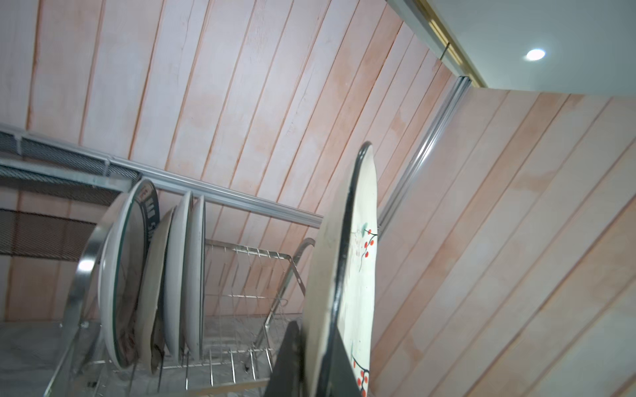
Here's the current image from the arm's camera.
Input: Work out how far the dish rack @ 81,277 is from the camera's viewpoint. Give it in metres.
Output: 0.217 m.
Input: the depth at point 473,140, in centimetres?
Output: 69.0 cm.
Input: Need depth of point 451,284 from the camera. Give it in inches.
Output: 25.5 in.
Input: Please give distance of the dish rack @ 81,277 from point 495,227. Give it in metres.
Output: 0.816 m.
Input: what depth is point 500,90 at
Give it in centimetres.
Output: 66.3 cm.
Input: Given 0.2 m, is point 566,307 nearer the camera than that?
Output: No.
